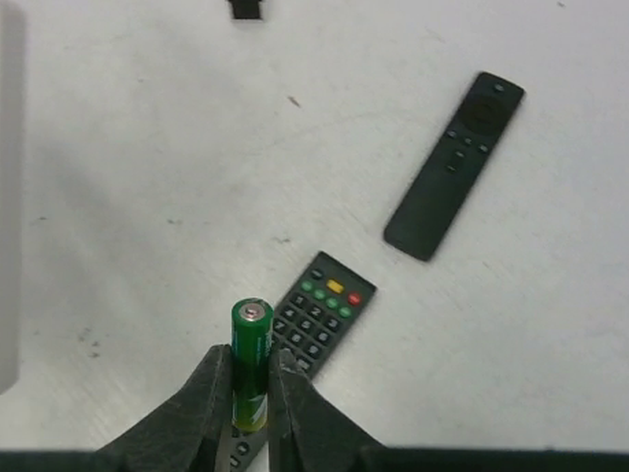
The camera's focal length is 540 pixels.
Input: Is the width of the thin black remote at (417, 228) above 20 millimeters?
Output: yes
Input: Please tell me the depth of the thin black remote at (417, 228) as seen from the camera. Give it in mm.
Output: 364 millimeters
